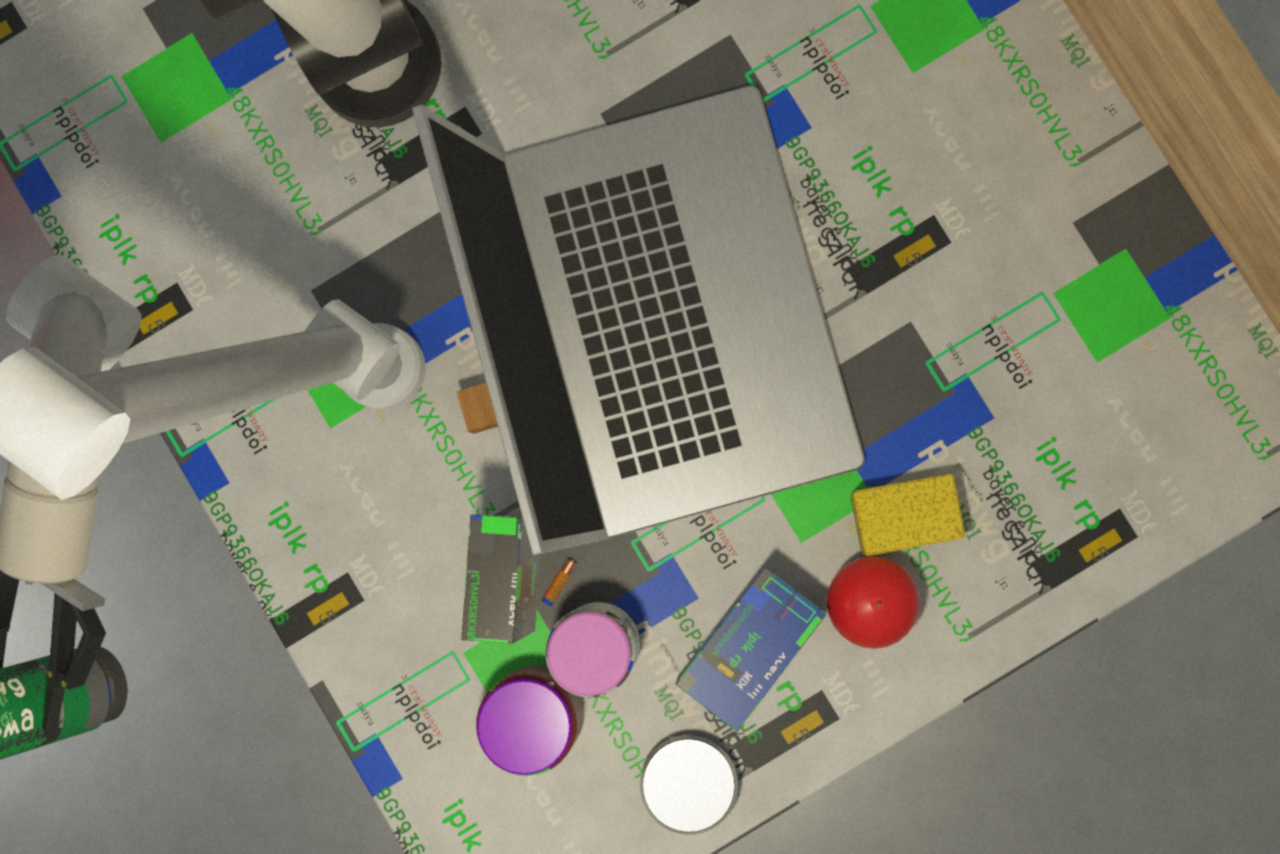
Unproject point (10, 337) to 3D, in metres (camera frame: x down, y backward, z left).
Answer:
(-0.128, -2.358, 0.901)

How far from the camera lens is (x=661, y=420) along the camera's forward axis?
1.46m

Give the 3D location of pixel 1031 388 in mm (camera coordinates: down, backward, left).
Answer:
(-34, -1463, -348)

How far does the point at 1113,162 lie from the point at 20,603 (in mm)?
1633

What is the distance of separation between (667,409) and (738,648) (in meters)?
0.22

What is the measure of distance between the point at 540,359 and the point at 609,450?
0.12m

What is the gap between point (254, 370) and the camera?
3.614 ft

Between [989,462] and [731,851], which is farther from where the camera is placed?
[731,851]

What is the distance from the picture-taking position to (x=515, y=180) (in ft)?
4.86

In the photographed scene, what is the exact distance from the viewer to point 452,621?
4.824 feet

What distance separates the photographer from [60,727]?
1158 mm

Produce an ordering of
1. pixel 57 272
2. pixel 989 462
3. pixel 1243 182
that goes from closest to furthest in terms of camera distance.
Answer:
pixel 57 272, pixel 1243 182, pixel 989 462

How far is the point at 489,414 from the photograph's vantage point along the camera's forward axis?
56.84 inches

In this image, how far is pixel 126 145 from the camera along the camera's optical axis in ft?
4.96

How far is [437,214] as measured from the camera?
149.5 centimetres

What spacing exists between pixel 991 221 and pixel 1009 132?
82mm

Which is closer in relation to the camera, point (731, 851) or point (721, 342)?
point (721, 342)
